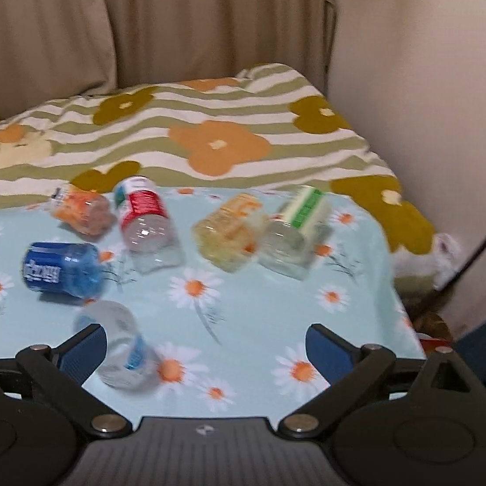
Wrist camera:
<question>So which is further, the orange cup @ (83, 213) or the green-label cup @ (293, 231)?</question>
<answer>orange cup</answer>
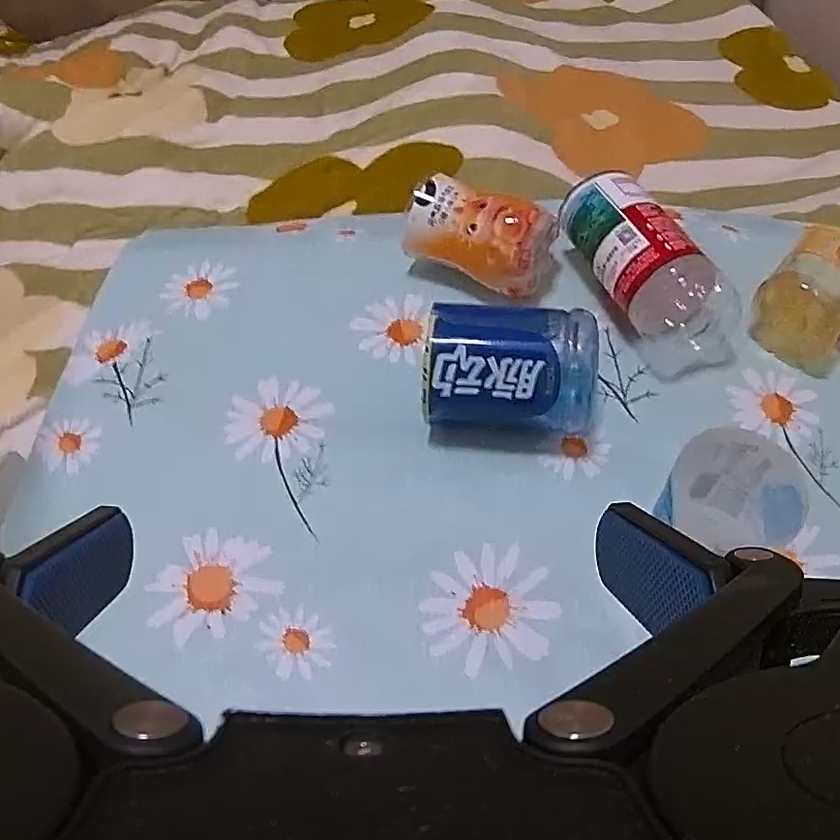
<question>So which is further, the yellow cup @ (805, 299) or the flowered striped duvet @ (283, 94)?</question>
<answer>flowered striped duvet</answer>
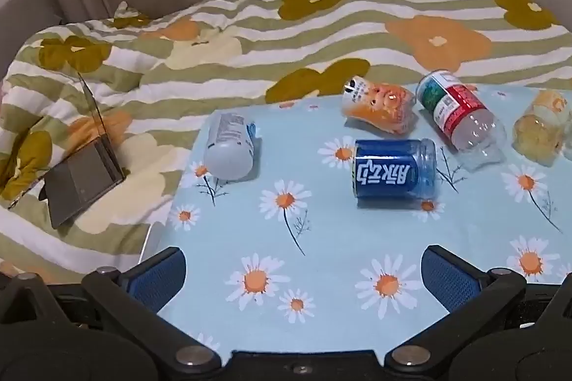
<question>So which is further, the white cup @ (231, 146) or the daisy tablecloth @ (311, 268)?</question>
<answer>white cup</answer>
